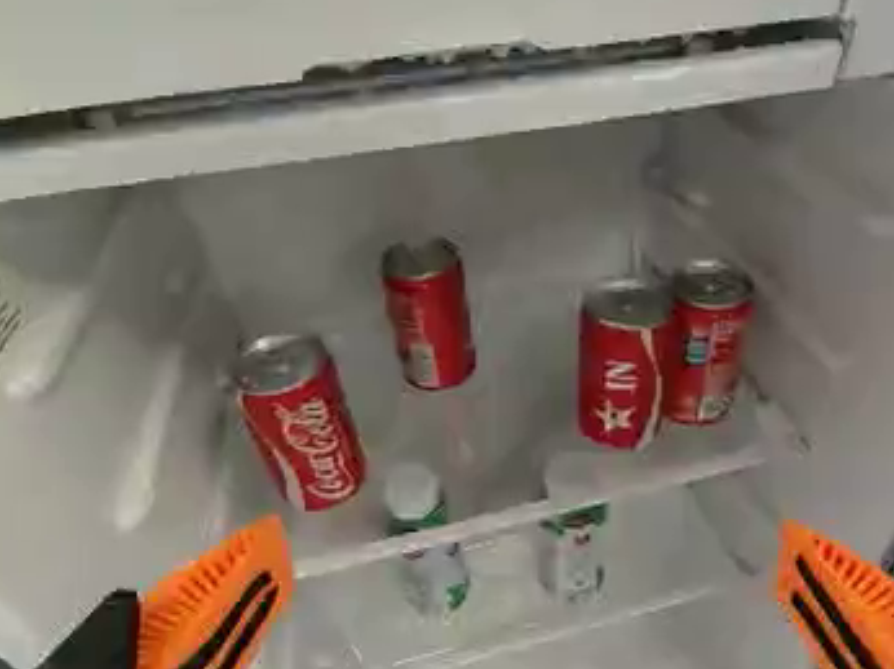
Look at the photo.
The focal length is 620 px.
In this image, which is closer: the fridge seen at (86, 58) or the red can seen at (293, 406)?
The closer one is the fridge.
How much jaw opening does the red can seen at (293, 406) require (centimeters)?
I'd estimate 5.2 cm.
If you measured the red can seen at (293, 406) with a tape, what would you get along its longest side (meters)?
My estimate is 0.109 m.
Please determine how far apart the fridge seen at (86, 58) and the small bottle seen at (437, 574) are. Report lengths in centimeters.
My estimate is 40.3 cm.
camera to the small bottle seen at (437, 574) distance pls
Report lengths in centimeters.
About 49.7 cm from the camera.
